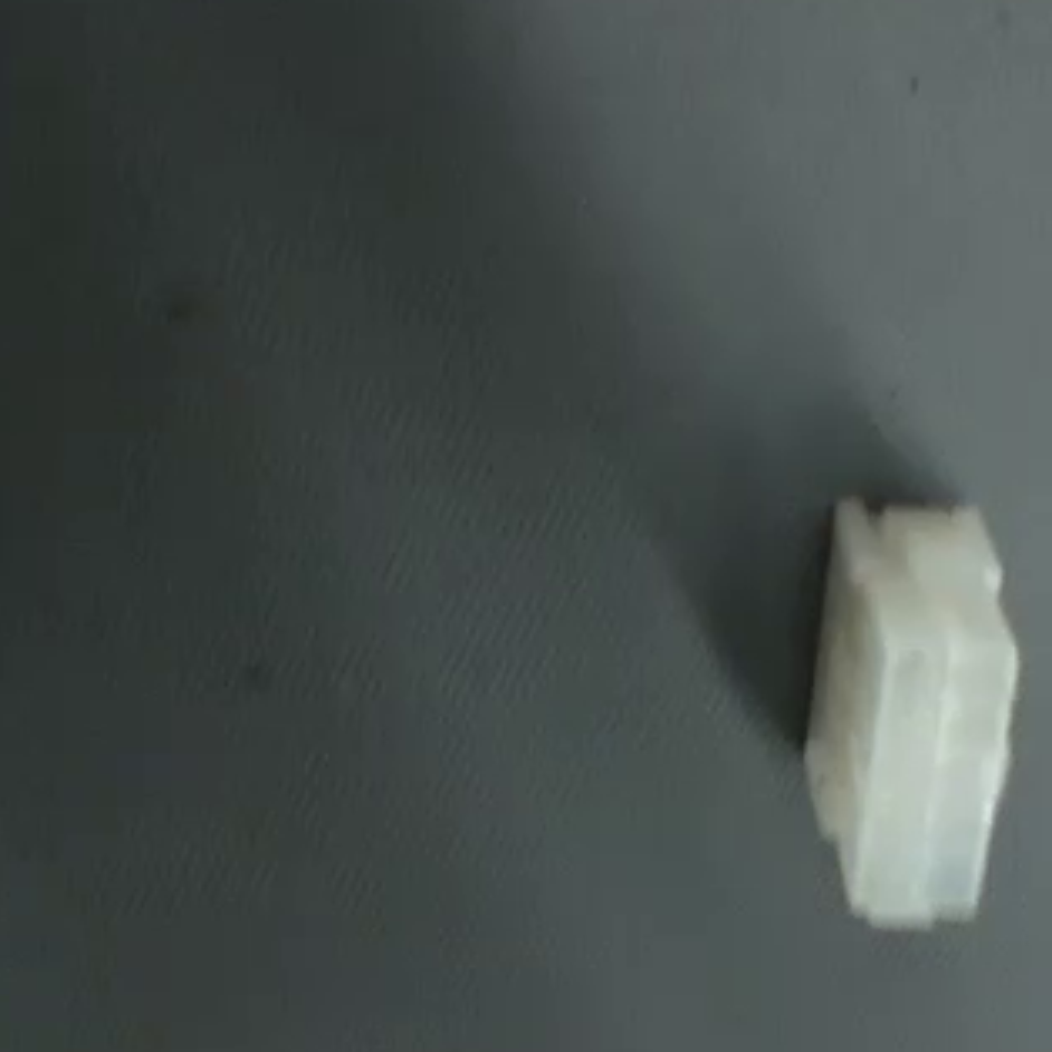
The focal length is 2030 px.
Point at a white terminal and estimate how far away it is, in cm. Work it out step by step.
Pixel: (916, 668)
Endpoints: (888, 927), (933, 510)
Apparent size = sqrt((933 - 888)^2 + (927 - 510)^2) = 419 px
Physical size ≈ 3.4 cm
Depth = focal length * physical size / apparent size = 2030 * 3.4 / 419 = 16.5 cm
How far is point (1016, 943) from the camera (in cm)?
19.3
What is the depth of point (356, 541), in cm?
16.6
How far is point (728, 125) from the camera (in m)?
0.155
